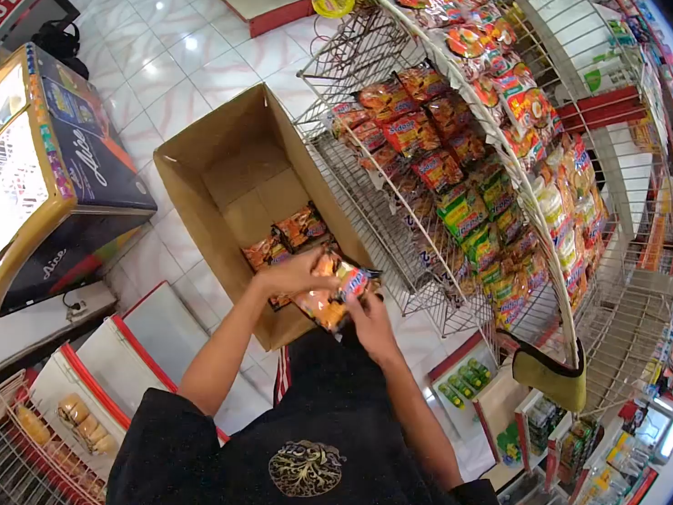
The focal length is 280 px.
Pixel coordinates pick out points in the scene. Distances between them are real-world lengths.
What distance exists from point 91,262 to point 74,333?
1.038 feet

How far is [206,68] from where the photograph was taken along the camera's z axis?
3.798 ft

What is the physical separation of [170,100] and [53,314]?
120.0 cm

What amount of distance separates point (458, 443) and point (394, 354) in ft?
6.658

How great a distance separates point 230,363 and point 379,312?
256mm

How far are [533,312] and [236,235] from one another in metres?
0.952

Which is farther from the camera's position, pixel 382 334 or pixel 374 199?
pixel 374 199

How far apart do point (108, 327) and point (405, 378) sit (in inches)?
35.99

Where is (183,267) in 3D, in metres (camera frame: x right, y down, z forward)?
(-0.754, 0.071, 1.235)

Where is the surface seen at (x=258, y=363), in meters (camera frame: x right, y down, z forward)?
(-0.385, 0.560, 1.298)

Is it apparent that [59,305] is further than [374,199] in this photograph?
No

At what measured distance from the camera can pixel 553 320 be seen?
63.0cm

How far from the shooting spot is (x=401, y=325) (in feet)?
5.149

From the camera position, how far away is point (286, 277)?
0.462 meters

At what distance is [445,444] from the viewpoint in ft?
1.163

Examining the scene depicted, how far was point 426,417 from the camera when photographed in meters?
0.384

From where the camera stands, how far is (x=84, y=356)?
0.626 m

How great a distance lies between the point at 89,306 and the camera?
2.923 ft

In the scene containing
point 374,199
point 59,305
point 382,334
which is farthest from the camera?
point 374,199

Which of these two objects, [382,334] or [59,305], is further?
[59,305]

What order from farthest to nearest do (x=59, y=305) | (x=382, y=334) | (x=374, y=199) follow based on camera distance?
(x=374, y=199)
(x=59, y=305)
(x=382, y=334)

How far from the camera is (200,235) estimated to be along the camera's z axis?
540 millimetres

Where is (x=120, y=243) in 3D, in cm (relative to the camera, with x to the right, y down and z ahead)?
(-97.0, -5.2, 99.1)
